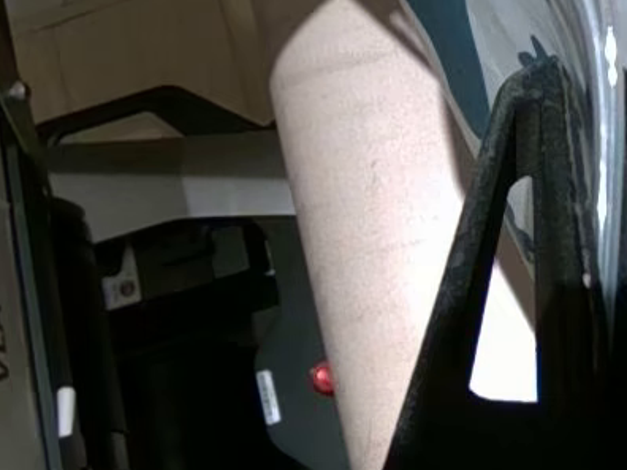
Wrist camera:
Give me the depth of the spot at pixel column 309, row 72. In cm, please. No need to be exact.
33cm

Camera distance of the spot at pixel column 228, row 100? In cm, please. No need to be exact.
118cm

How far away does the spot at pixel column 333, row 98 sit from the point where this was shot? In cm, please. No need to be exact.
32cm

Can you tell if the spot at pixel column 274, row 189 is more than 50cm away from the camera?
yes

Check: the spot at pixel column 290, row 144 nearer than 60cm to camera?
yes

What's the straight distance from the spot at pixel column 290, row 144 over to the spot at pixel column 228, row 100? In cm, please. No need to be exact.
86cm

